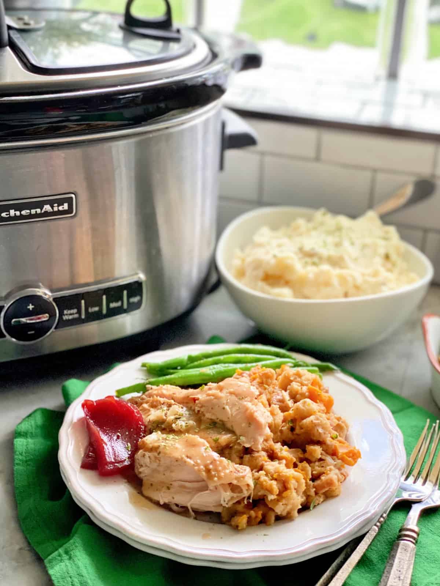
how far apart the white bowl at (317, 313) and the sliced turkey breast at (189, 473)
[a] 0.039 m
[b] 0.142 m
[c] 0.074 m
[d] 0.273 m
d
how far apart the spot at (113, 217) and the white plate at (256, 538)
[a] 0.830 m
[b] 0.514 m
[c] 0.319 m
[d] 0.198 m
c
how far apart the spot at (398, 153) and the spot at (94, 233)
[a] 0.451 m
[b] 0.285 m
a
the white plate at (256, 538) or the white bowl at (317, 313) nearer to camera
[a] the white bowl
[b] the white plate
b
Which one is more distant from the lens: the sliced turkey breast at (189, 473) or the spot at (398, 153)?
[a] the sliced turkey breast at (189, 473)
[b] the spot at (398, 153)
b
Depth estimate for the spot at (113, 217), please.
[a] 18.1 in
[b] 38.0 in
b
